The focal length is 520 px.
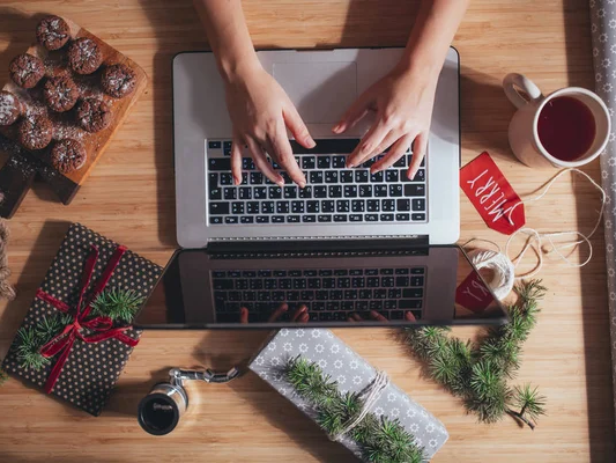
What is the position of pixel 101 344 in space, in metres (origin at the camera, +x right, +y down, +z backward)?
(-0.37, 0.20, -0.93)

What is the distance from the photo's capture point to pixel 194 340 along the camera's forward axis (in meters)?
0.95

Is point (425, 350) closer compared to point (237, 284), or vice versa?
point (237, 284)

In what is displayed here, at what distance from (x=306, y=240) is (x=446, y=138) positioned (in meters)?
0.29

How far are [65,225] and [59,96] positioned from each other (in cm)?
23

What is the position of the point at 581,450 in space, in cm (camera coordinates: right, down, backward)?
(50, 40, -93)

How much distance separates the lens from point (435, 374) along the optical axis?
0.92m

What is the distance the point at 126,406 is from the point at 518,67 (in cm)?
94

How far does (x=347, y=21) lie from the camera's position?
0.92m

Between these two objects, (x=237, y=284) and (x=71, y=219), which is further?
(x=71, y=219)

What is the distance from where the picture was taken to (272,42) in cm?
93

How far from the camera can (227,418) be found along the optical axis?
0.95m

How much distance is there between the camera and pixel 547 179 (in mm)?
924

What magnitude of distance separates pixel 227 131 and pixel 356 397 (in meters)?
0.51

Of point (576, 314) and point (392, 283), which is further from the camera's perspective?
point (576, 314)

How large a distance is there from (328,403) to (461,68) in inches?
24.8

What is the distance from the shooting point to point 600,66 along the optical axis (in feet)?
2.90

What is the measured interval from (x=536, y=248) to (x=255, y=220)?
50cm

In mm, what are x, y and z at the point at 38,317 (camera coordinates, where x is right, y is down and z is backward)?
(-487, 156, -935)

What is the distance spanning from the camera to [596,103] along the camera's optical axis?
2.64 ft

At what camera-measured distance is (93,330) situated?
0.93 metres
